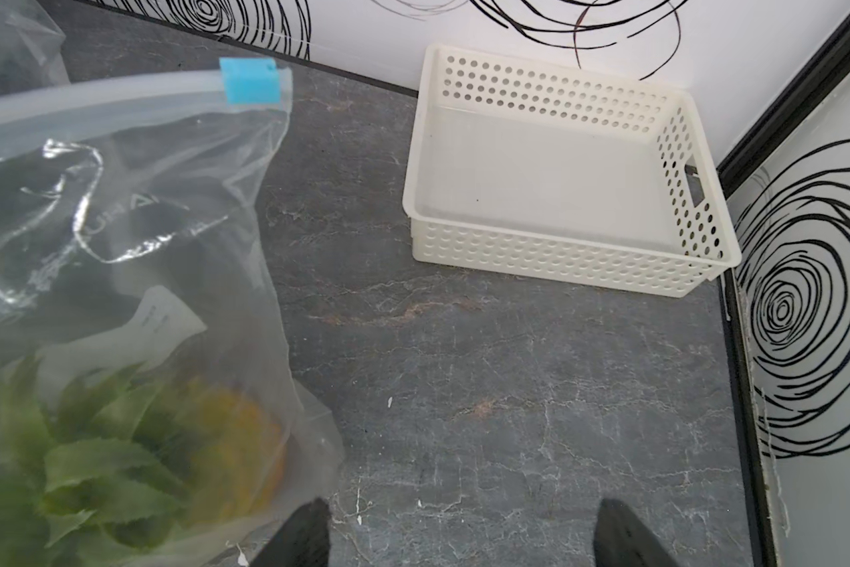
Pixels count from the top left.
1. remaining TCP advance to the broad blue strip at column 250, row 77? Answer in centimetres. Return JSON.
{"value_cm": 6.9}
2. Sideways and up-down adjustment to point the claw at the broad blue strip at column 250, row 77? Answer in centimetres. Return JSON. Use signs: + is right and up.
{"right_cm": -6.0, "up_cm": 7.6}
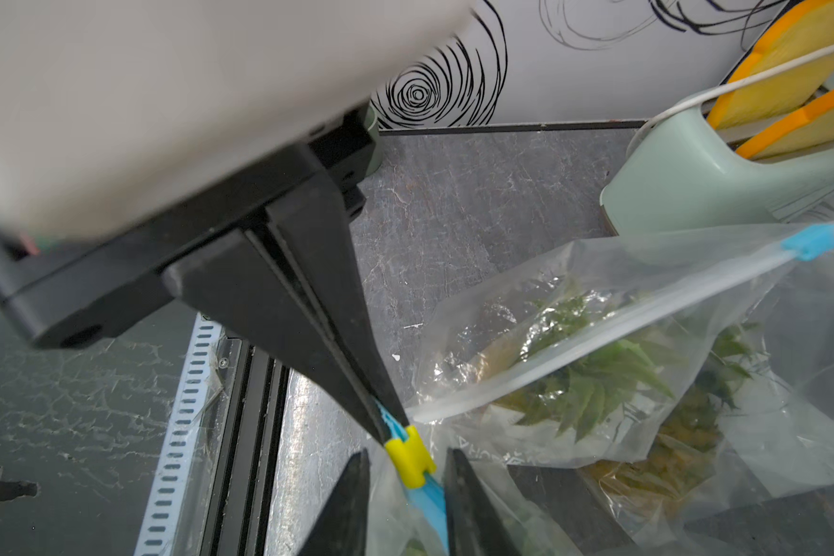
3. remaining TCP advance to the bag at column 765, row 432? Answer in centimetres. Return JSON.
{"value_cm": 11.9}
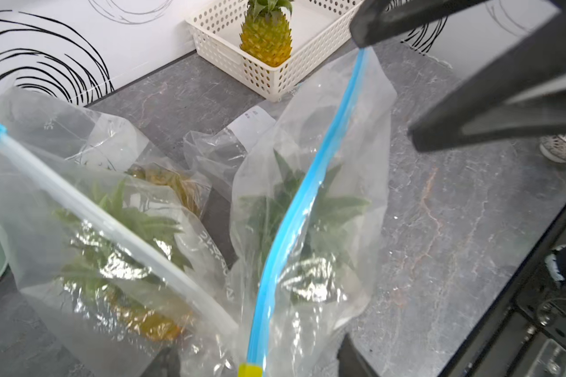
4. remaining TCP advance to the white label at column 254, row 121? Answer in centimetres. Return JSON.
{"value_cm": 43.1}
